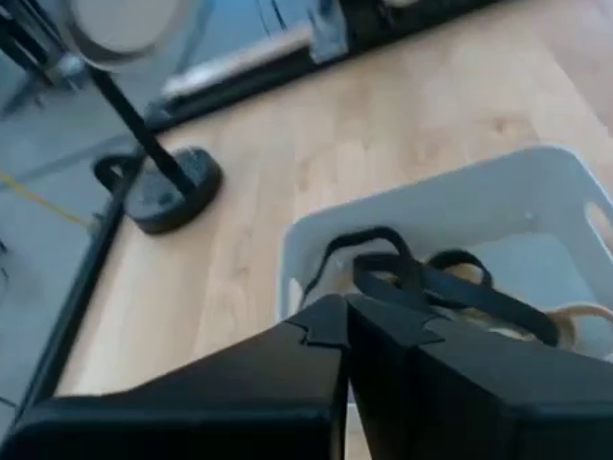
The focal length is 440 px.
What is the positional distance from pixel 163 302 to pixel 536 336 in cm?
33.8

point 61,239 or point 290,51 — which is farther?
point 61,239

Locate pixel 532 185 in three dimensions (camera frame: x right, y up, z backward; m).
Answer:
(0.151, 0.030, -0.292)

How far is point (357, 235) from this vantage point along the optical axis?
0.32 metres

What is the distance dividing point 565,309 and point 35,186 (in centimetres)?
331.7

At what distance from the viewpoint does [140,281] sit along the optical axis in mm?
478

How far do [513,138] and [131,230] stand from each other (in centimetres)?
44.6

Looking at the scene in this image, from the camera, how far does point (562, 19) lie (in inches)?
18.52

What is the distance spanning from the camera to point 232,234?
46.7 centimetres

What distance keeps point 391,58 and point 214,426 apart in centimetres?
58.4

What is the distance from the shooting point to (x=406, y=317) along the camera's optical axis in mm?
82

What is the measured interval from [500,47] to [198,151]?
0.37 meters

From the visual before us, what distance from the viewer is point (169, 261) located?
1.577ft

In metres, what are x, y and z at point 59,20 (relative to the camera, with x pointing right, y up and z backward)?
(-0.188, 0.159, -0.326)

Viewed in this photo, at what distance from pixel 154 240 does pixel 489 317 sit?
0.39 metres

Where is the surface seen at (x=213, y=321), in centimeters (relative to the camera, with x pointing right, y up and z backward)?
(-8.6, -8.5, -40.0)

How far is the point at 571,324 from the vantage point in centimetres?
26.4

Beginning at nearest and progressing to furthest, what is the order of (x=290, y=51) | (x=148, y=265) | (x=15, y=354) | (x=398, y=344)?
(x=398, y=344), (x=148, y=265), (x=290, y=51), (x=15, y=354)

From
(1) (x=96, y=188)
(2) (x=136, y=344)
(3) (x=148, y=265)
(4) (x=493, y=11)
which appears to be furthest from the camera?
(1) (x=96, y=188)

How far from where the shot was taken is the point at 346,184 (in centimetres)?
44.4

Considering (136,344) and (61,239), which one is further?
(61,239)

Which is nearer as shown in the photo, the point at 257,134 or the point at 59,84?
the point at 257,134

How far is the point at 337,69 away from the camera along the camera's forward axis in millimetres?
596
